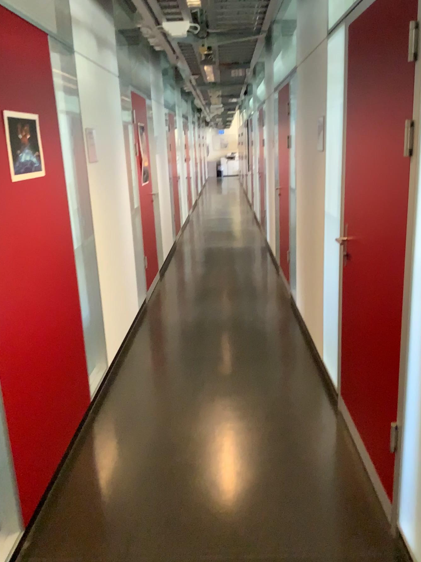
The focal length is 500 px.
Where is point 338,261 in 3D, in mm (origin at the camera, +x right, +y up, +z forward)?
(723, 109, 2807)

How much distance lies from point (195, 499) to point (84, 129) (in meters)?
2.37

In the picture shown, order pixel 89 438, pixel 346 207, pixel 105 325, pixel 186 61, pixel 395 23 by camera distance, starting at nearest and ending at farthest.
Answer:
pixel 395 23 < pixel 346 207 < pixel 89 438 < pixel 105 325 < pixel 186 61

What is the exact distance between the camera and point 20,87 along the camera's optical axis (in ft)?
6.97

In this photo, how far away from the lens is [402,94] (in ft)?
5.57

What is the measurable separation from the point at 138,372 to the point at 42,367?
1337 mm

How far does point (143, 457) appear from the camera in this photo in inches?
103

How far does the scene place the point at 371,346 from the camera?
7.42ft

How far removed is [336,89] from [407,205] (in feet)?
4.61

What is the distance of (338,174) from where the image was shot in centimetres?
287

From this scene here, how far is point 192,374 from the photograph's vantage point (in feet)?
11.6

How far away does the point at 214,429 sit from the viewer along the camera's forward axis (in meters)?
2.84

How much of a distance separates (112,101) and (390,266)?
2.83m

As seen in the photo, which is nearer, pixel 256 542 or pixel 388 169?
pixel 388 169

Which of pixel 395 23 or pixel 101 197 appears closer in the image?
pixel 395 23

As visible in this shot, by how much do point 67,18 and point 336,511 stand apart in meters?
3.02

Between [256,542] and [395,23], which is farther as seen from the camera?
[256,542]

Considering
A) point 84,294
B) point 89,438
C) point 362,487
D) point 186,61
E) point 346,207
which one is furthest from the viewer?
point 186,61

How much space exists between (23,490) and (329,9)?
2966 mm

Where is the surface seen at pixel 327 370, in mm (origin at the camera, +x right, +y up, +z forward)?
(774, -590, 3326)

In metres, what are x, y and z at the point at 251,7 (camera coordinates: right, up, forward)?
(0.26, 1.72, 3.10)

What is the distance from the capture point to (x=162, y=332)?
438 centimetres

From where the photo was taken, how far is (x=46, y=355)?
239 cm
